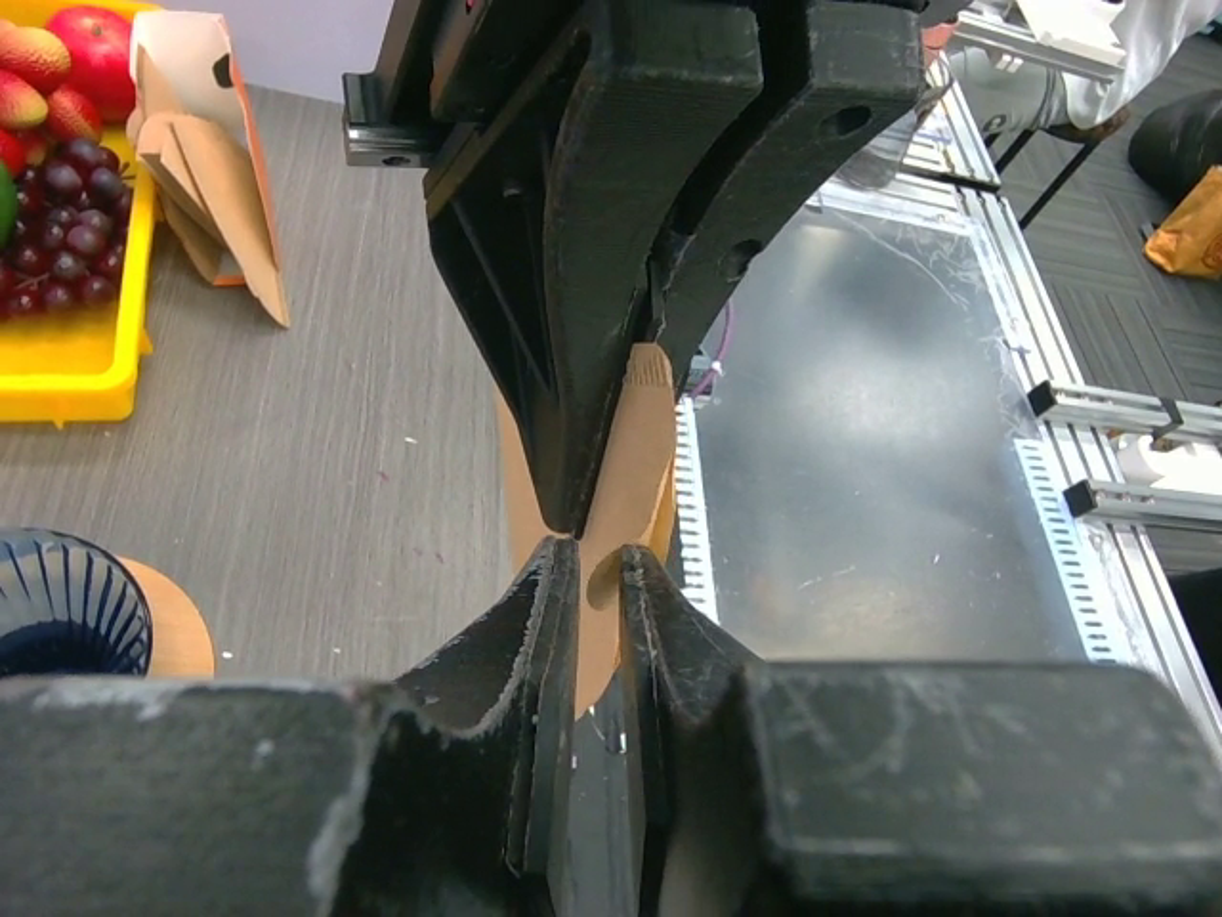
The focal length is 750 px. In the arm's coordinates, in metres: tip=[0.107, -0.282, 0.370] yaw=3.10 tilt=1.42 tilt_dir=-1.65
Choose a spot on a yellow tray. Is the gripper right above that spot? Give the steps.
Yellow tray: pixel (83, 386)
Going straight down, the gripper lands at: (452, 792)
Gap right in the image: about -0.241 m
Gap up in the image: about 0.204 m
Image right, in the arm's axes = (cos(yaw), sin(yaw)) = (cos(3.10), sin(3.10)) = (-0.999, 0.042)
Image up, in the arm's axes = (-sin(yaw), cos(yaw)) = (-0.042, -0.999)
Move = gap right * image right + gap up * image up = -0.241 * (-0.999, 0.042) + 0.204 * (-0.042, -0.999) = (0.232, -0.214) m
Goal = tip + move = (0.107, -0.282) + (0.232, -0.214) = (0.339, -0.496) m
Length of the move = sqrt(0.232^2 + (-0.214)^2) = 0.316 m
Lined up (within 0.02 m)? 0.316 >= 0.02, so no
